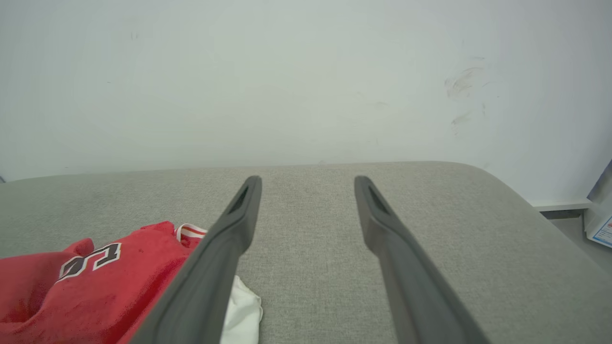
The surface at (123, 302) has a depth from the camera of 6 in.
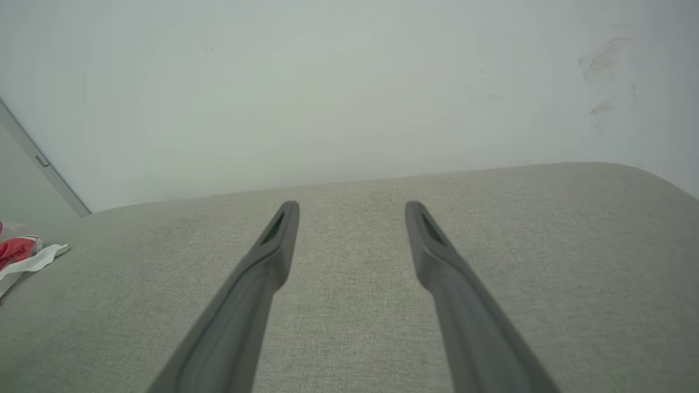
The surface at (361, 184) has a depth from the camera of 18 in.
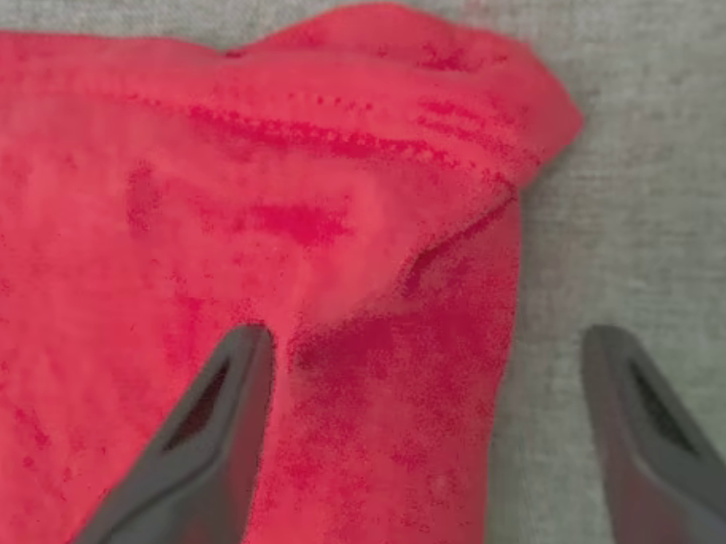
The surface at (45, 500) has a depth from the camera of 6 in.
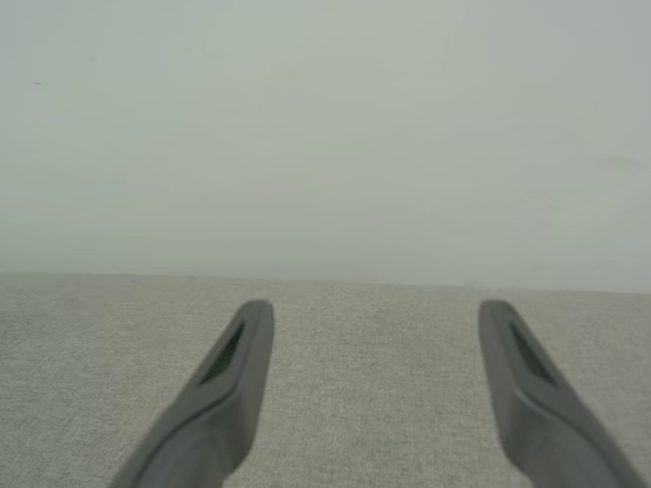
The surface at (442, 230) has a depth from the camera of 24 in.
